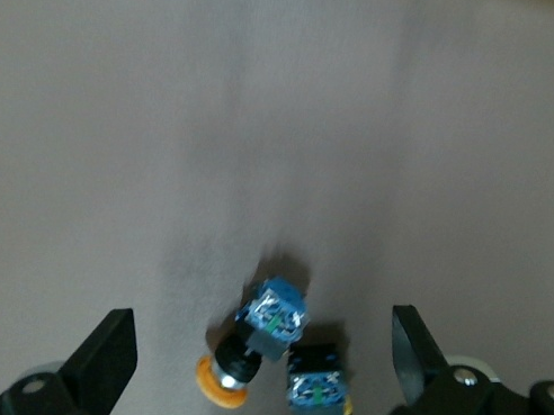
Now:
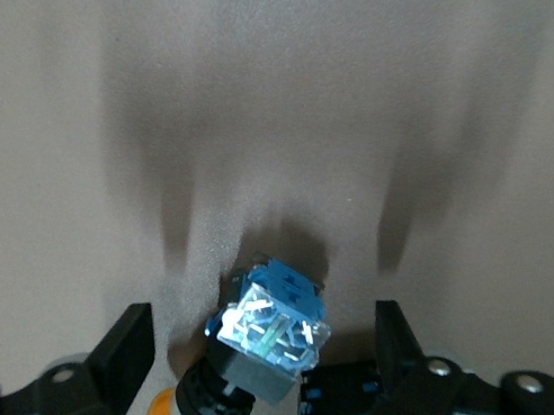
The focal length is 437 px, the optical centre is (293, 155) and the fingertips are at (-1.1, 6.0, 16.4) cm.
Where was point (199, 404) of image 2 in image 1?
[231, 360]
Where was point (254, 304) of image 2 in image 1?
[267, 301]
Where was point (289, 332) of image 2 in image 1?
[286, 318]
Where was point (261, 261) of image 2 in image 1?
[270, 277]
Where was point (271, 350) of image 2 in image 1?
[275, 328]
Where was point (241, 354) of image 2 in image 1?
[257, 331]
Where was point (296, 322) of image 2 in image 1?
[290, 313]
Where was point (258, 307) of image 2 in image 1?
[269, 303]
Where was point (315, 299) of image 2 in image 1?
[301, 302]
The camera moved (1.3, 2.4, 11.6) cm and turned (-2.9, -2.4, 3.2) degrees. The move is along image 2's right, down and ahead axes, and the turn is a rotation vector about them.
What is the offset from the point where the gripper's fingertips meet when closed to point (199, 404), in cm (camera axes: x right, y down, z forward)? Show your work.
Same point in image 1: (231, 360)
Lens distortion: small
With the camera's turn undone = (231, 360) rotated by (2.9, 2.4, -3.2) degrees = (261, 335)
Parallax in y = 335 - 404 = -69 px
Pixels from centre = 335 - 155 = 180 px
Depth = (focal length * move down - pixels from centre * move ahead) / parallax = (437 * 2.4 - 180 * 11.6) / (-69) = (1048.8 - 2088) / (-69) = -1039.2 / (-69) = 15.1 cm
Right of the camera = (x - centre x) * depth / focal length = (199 - 293) * 15.1 / 437 = -3.2 cm
Down from the camera = (y - centre y) * depth / focal length = (404 - 155) * 15.1 / 437 = 8.6 cm
Offset = (right, down, depth) - fingertips = (-3.2, 8.6, 15.1) - (-1.1, 6.0, 16.4) = (-2.1, 2.6, -1.3) cm
Between the fingers? no
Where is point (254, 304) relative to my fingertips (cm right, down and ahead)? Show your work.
Same point in image 1: (267, 301)
Lens distortion: small
With the camera's turn undone = (267, 301) rotated by (2.9, 2.4, -3.2) degrees = (293, 277)
Parallax in x = 293 - 254 = 39 px
Pixels from centre = 293 - 293 = 0 px
Depth = (focal length * move right - pixels from centre * move ahead) / parallax = (437 * 1.3 - 0 * 11.6) / 39 = (568.1 - 0) / 39 = 568.1 / 39 = 14.6 cm
Right of the camera = (x - centre x) * depth / focal length = (254 - 293) * 14.6 / 437 = -1.3 cm
Down from the camera = (y - centre y) * depth / focal length = (304 - 155) * 14.6 / 437 = 5.0 cm
Offset = (right, down, depth) - fingertips = (-1.3, 5.0, 14.6) - (-1.1, 6.0, 16.4) = (-0.2, -1.0, -1.8) cm
Between the fingers? maybe
